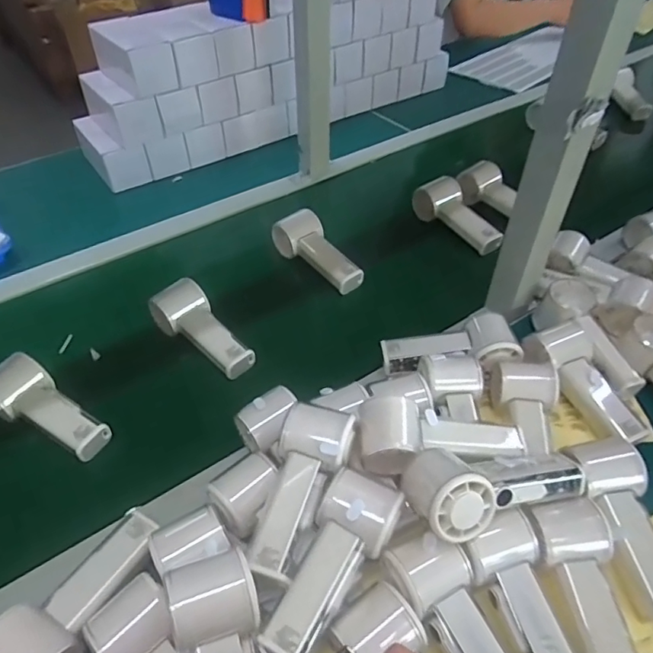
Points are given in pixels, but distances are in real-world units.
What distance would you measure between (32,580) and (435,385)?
40.4 centimetres

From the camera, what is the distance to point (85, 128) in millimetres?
925

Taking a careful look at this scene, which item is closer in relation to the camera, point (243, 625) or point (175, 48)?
point (243, 625)

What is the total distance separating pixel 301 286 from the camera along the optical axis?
30.37 inches

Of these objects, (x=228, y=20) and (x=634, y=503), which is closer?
(x=634, y=503)

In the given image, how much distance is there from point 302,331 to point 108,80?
56.5 centimetres

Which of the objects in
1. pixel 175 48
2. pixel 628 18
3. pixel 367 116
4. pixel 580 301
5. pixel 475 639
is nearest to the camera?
pixel 475 639

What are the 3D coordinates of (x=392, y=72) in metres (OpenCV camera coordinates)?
(0.140, -0.536, 1.118)

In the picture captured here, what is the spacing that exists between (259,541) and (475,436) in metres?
0.213

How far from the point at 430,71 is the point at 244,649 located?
1174mm

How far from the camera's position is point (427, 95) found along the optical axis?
4.103ft

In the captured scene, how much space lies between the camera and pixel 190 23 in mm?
876

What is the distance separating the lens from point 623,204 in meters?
1.130

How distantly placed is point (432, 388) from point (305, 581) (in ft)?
0.772

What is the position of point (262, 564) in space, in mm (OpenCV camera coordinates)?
(-49, 182, 384)

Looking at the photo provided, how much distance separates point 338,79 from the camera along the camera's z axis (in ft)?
3.457

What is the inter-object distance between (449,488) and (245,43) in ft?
2.678

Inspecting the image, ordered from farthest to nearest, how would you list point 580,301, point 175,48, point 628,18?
point 175,48
point 580,301
point 628,18

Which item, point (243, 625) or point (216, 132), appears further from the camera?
point (216, 132)

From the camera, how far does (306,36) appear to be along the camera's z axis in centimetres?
76.9

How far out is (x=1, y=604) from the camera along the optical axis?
1.288 feet

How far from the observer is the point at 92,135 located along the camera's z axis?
91.2 centimetres

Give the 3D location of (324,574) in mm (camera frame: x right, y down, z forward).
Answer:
(-2, 189, 382)
